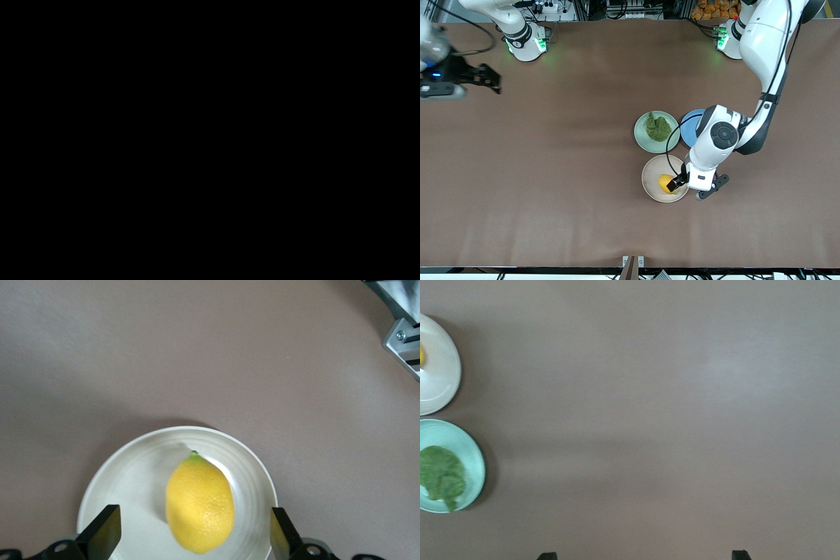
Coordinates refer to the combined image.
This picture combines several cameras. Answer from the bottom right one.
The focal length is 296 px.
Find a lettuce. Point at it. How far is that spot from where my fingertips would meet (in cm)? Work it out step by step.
Where the fingertips would meet: pixel (646, 555), depth ≈ 16.4 cm
Lettuce: pixel (442, 475), depth ≈ 60.4 cm
Ahead = object depth - fingertip depth = 60.4 - 16.4 = 44.0 cm
Right of the fingertips ≈ -45.1 cm
Down from the fingertips ≈ -0.2 cm
Total distance = sqrt(ahead^2 + right^2 + down^2) = sqrt(44.0^2 + (-45.1)^2 + (-0.2)^2) = 63.0 cm
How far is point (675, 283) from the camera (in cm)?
55.1
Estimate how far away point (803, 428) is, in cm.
59.3
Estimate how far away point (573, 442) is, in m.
0.604
